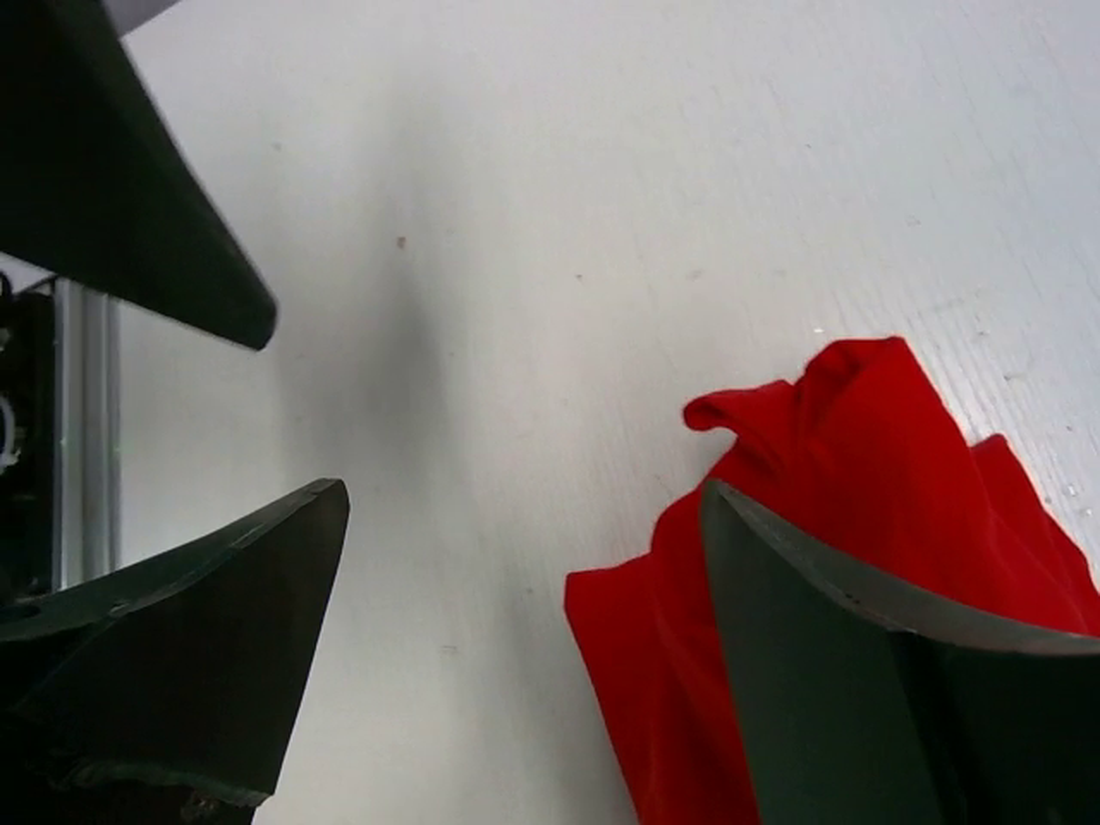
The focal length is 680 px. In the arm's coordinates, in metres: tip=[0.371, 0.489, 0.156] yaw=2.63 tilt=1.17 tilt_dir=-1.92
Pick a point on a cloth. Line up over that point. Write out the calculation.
Cloth: pixel (853, 451)
Where the gripper would land: (651, 542)
Error right in the image ≈ 0.072 m
Error up in the image ≈ 0.016 m
Image right, in the arm's axes = (cos(yaw), sin(yaw)) = (cos(2.63), sin(2.63)) = (-0.872, 0.490)
Image up, in the arm's axes = (-sin(yaw), cos(yaw)) = (-0.490, -0.872)
Move = error right × image right + error up × image up = 0.072 × (-0.872, 0.490) + 0.016 × (-0.490, -0.872) = (-0.071, 0.021) m
Target = tip + move = (0.371, 0.489) + (-0.071, 0.021) = (0.300, 0.510) m
Length of the move = √((-0.071)² + 0.021²) = 0.074 m
Lined up before moving (within 0.02 m)? 0.074 ≥ 0.02, so no
